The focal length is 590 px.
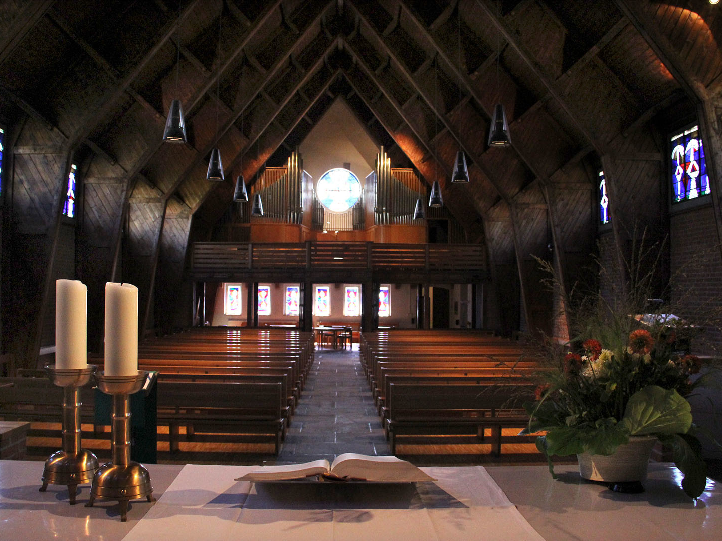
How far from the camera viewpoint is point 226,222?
714 inches

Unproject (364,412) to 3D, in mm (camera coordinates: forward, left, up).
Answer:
(8192, -44, -1955)

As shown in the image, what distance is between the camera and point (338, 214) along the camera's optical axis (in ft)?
66.9

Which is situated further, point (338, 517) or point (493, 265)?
point (493, 265)

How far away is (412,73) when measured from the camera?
11.6 meters

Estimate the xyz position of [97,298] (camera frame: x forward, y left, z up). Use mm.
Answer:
(11156, 5026, -540)

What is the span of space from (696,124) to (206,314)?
593 inches

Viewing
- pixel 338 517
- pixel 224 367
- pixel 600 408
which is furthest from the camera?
pixel 224 367

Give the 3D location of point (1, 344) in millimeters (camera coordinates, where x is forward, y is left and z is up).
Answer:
(9422, 5811, -1195)

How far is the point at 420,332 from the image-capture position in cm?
1379

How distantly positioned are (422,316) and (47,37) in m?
13.0

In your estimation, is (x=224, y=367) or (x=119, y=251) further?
(x=119, y=251)

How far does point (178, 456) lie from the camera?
5.77m

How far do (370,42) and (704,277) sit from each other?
887 cm

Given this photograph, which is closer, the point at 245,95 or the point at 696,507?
the point at 696,507

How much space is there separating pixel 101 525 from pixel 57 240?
9.36 m

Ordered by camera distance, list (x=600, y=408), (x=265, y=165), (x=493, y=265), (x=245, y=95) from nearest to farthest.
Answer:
1. (x=600, y=408)
2. (x=245, y=95)
3. (x=493, y=265)
4. (x=265, y=165)

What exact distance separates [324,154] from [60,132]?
11942mm

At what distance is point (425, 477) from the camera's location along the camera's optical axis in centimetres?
167

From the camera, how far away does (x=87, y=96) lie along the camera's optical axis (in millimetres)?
9146

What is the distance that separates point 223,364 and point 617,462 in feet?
24.1

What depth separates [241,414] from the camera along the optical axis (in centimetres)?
646

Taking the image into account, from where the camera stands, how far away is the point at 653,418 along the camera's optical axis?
1712mm
